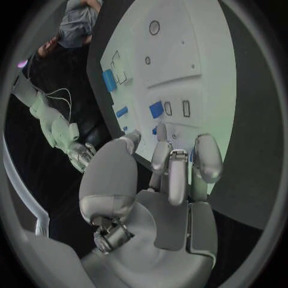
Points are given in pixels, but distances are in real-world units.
point [141, 56] ↔ point [164, 80] distance	2.5 in
point [122, 97] ↔ point [154, 136] distance	6.0 in
point [190, 92] ↔ point [135, 85] distance	5.4 in
point [154, 136] depth (from camera)	9.6 in
depth separation point [135, 85] to point [122, 97]	2.6 in
camera-to-point [190, 92] distance	4.2 in
further back: point [153, 85] or point [164, 80]	point [153, 85]
